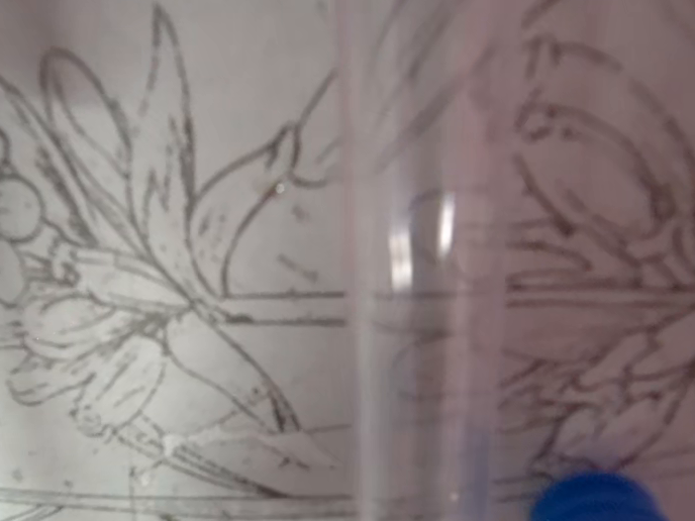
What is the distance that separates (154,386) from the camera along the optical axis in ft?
0.272

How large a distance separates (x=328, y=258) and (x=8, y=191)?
0.038 meters

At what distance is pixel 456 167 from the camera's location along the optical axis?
0.231 ft

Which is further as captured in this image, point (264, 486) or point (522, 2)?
point (264, 486)

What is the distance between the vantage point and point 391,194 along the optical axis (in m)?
0.072

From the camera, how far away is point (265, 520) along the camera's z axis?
89mm

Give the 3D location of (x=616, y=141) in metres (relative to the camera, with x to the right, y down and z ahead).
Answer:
(0.023, -0.009, 0.069)

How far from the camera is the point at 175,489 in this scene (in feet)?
0.291

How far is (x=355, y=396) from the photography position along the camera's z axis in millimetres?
81

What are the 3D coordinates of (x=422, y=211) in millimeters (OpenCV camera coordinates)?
(7, -4, 72)

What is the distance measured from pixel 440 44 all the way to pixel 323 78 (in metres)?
0.011

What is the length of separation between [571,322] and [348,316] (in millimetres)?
22

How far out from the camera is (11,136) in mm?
73

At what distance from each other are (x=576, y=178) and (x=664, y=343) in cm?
1.9

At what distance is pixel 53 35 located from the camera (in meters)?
0.069

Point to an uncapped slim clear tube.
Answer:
[416, 418]
